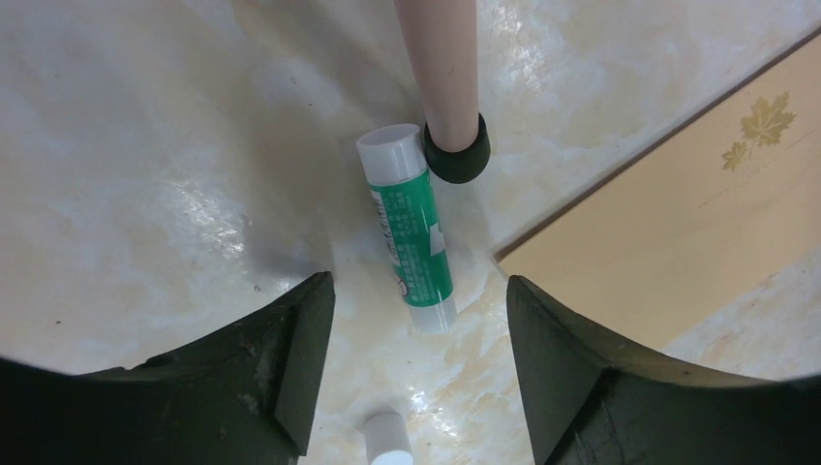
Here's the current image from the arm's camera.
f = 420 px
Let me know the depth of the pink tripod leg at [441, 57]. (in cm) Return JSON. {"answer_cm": 7.4}
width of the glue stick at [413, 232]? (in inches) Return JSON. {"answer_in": 0.7}
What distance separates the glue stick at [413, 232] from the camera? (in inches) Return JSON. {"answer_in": 5.2}
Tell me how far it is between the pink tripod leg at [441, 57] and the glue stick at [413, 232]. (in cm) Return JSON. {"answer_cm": 6.6}
